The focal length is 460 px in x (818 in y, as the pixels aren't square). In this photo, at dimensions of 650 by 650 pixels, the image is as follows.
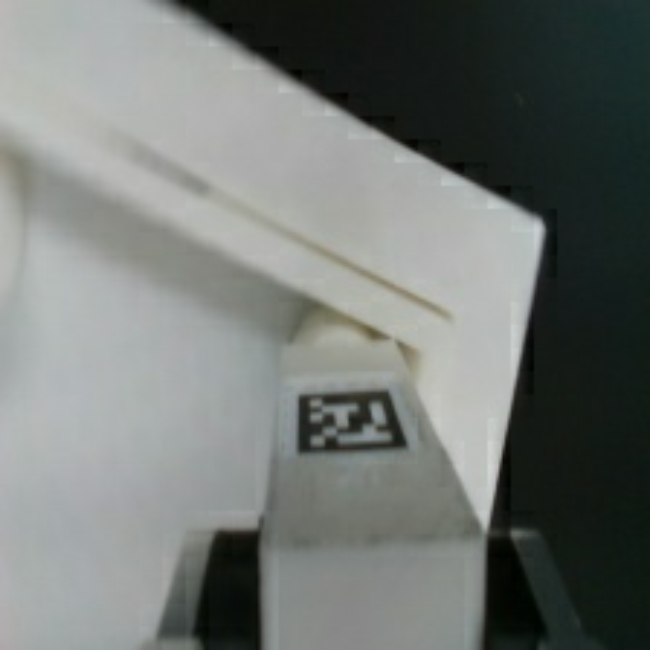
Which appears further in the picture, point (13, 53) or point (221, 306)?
point (221, 306)

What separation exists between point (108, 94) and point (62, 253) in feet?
0.141

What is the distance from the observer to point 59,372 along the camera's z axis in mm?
143

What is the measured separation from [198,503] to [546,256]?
12.4cm

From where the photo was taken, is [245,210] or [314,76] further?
[314,76]

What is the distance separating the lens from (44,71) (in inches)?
4.39

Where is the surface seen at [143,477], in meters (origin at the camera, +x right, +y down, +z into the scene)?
(-0.060, 0.029, 0.149)

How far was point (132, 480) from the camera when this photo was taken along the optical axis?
0.148m

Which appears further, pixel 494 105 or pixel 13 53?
pixel 494 105

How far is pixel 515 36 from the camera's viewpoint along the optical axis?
146 mm

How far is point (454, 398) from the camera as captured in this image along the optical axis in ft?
0.414

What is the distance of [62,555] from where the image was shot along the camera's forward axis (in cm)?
14.9

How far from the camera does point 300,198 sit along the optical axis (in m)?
0.118

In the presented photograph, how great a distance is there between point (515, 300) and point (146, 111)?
100mm

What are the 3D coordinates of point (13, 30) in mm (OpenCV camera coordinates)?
(-76, -39, 110)

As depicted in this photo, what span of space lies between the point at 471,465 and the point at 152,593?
105mm

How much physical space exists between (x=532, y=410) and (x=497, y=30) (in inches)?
2.85

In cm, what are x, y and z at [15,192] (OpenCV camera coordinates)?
(-9.2, -2.1, 13.4)

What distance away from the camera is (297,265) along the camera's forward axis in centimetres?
12.0

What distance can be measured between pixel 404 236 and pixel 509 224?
0.093 feet

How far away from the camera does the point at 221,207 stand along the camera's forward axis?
117mm
